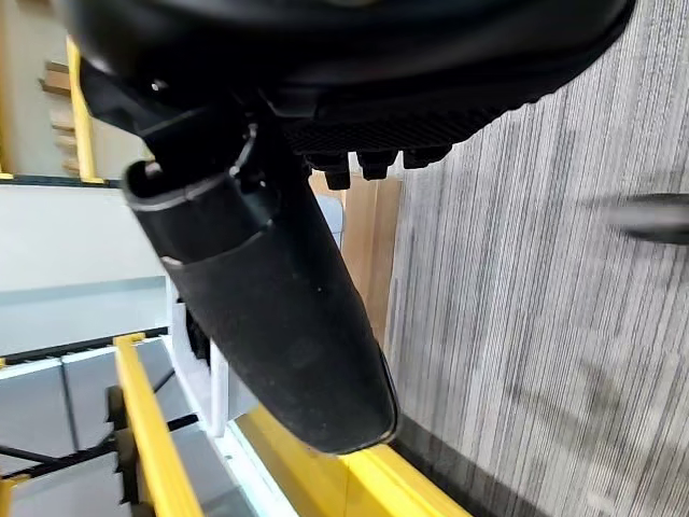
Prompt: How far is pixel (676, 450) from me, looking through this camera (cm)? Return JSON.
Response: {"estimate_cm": 46.8}

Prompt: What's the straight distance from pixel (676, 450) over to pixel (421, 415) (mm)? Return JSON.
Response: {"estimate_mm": 483}

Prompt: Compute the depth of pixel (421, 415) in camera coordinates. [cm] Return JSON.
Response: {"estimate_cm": 83.5}

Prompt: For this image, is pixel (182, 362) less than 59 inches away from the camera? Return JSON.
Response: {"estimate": true}

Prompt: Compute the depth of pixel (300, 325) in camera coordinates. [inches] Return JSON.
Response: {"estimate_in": 3.2}

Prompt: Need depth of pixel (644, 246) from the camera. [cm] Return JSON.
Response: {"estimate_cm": 48.7}

